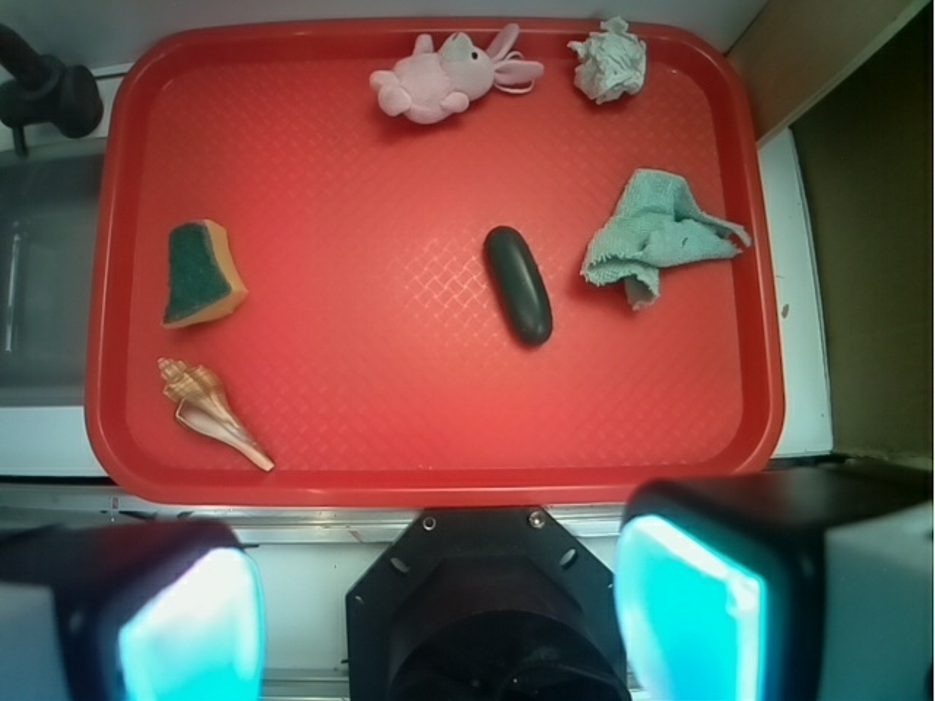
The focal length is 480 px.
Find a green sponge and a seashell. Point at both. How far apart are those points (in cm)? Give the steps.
Green sponge: at (199, 272), depth ≈ 29.4 cm
Seashell: at (212, 414), depth ≈ 29.0 cm
Offset in the image plane ≈ 8.8 cm
Depth offset = 29.4 - 29.0 = 0.4 cm
Total distance = √(offset in the image plane² + depth offset²) = √(8.8² + 0.4²) = 8.8 cm
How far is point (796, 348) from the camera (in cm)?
33.0
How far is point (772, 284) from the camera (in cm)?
30.7
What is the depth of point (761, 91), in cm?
31.1
